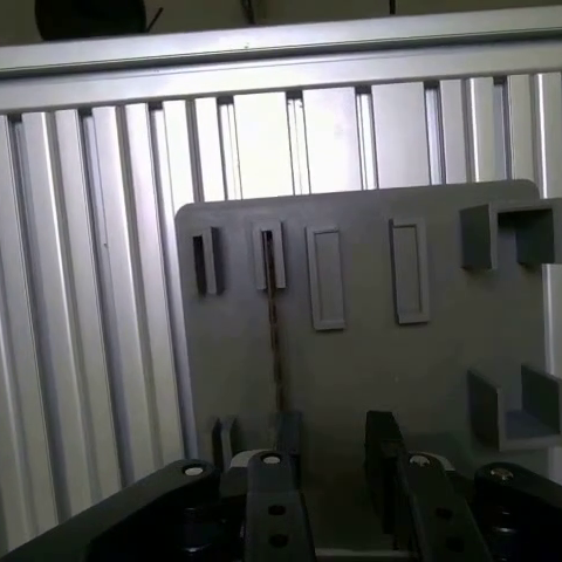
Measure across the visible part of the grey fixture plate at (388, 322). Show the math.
True size ≈ 20.5 cm
Edges: (190, 381), (543, 354)
Size in the image = √((543 − 190)² + (381 − 354)²) = 354 px
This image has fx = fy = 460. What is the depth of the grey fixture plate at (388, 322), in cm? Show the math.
Depth = focal length × true size / size in the image = 460 × 20.5 / 354 = 26.6 cm
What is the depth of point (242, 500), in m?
0.105
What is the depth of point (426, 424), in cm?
26.9
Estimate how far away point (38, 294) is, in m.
0.268
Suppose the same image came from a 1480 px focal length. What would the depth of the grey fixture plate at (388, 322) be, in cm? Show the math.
Depth = focal length × true size / size in the image = 1480 × 20.5 / 354 = 85.7 cm
